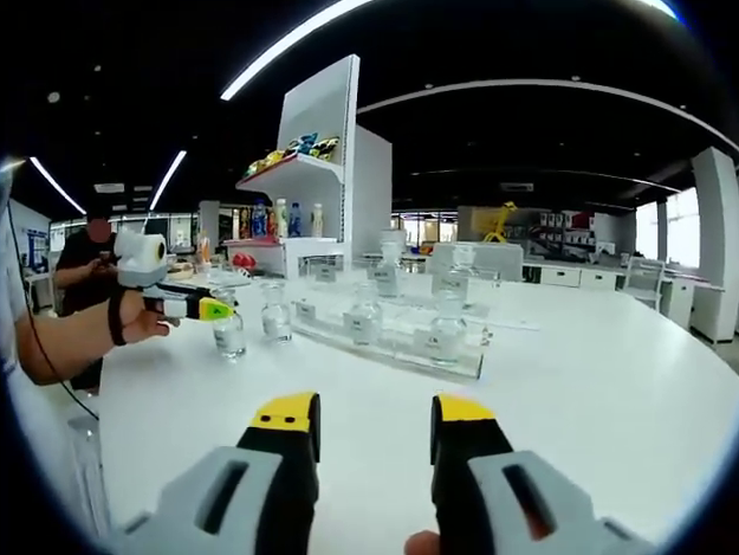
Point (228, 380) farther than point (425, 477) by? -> 4.4 inches.
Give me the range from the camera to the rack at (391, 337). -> 12.7 inches.
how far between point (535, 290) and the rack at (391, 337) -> 27.7 inches.
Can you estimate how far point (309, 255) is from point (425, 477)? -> 40.3 inches.
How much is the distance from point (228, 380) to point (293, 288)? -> 22.8 inches.
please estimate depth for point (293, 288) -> 31.7 inches.
